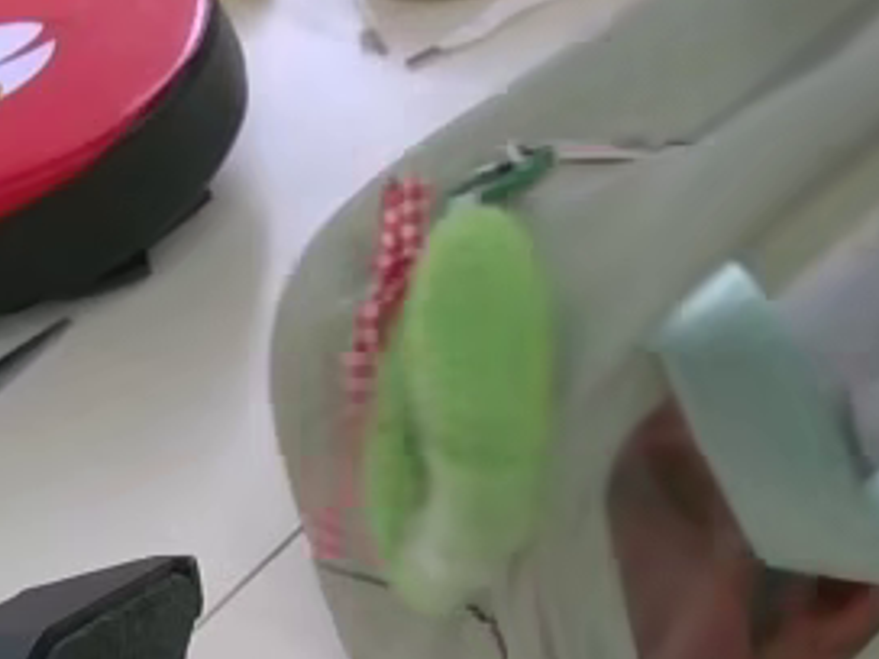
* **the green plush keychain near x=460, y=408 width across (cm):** 2.8
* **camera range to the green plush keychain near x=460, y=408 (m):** 0.190
